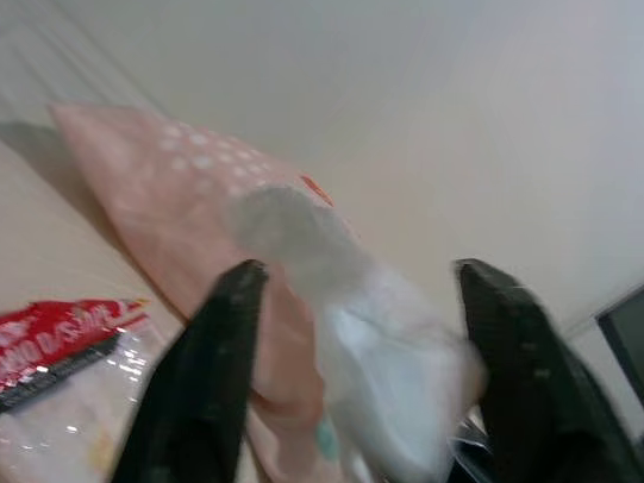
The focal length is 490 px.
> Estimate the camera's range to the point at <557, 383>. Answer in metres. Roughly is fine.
approx. 0.07 metres
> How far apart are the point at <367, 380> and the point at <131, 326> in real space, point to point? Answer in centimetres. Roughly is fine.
approx. 32 centimetres
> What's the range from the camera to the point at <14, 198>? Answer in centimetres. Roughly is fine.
approx. 40 centimetres
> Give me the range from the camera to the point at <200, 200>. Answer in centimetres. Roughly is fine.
approx. 45 centimetres
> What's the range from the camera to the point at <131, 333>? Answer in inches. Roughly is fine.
approx. 14 inches
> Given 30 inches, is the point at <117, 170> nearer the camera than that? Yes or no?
yes
